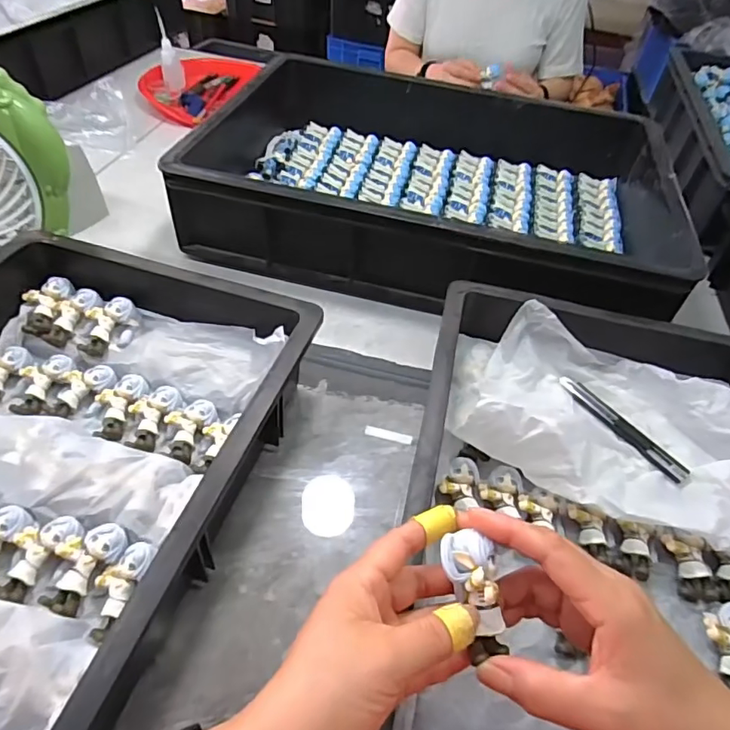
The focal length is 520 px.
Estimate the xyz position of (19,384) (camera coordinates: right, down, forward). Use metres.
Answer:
(-0.318, 0.018, 0.483)

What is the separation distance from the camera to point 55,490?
1.308 ft

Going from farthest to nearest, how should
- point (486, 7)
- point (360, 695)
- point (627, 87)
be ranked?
point (627, 87)
point (486, 7)
point (360, 695)

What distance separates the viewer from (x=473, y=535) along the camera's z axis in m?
0.273

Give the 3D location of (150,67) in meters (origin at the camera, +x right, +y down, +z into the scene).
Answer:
(-0.395, -0.549, 0.956)

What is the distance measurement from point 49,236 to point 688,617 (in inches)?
25.15

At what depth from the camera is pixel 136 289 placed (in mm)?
510

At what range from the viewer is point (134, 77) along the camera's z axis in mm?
913

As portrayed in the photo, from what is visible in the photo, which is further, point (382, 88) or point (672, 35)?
point (672, 35)

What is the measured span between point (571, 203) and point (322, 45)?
1.934 meters

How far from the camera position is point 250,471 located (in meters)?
0.447

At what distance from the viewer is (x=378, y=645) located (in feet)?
0.740

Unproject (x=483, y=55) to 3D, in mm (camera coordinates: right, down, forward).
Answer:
(255, -667, 1103)

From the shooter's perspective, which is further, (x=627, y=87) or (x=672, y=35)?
(x=627, y=87)

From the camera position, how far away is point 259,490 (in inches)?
17.37

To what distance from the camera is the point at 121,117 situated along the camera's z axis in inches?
32.88

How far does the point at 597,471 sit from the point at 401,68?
1.068 m

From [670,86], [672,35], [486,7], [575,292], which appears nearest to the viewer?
[575,292]

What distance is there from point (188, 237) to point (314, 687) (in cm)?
53.7

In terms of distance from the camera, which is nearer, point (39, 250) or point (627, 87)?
point (39, 250)

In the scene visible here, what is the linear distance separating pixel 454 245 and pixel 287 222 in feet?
0.610

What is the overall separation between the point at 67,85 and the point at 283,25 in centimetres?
164.2

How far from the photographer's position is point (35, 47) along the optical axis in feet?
2.723
